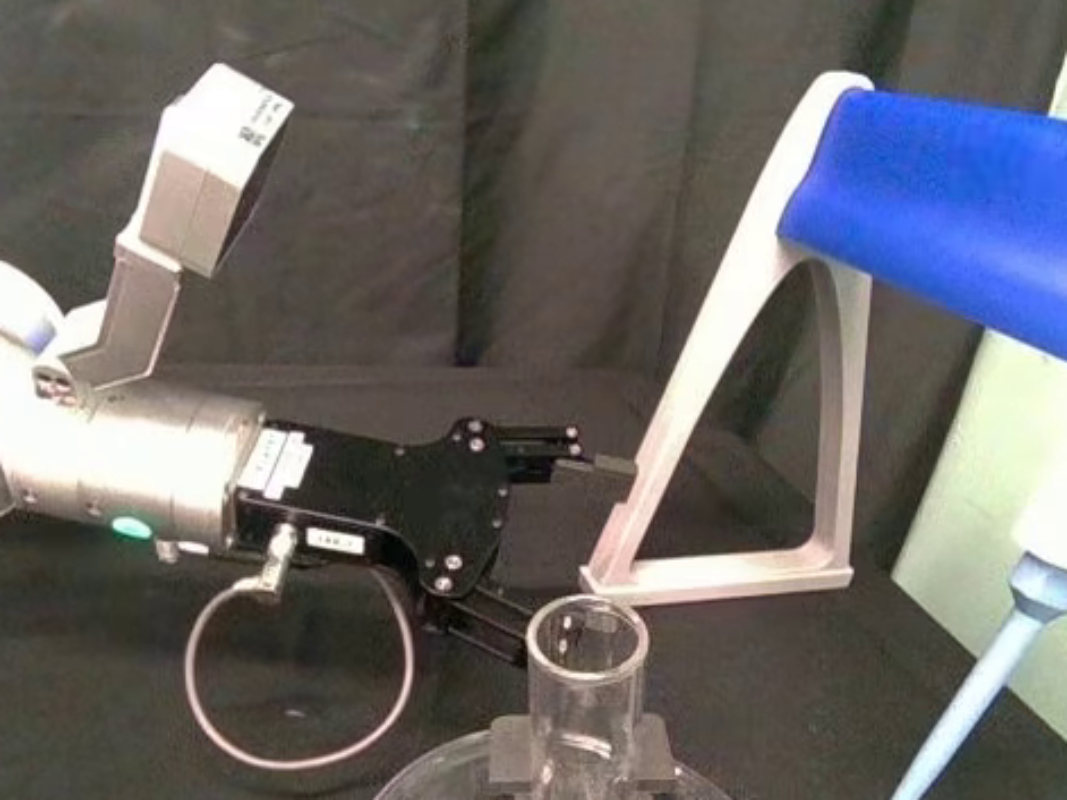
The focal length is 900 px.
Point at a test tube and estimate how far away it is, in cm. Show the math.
Location: (585, 637)
Endpoints: (533, 760), (635, 760)
Size in pixels = 635 - 533 = 102 px
Real size ≈ 1.6 cm
Distance from the camera = focal length × real size / size in pixels = 900 × 1.6 / 102 = 14.1 cm
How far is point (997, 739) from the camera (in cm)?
43.2
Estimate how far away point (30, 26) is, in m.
0.62
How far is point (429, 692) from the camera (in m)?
0.41
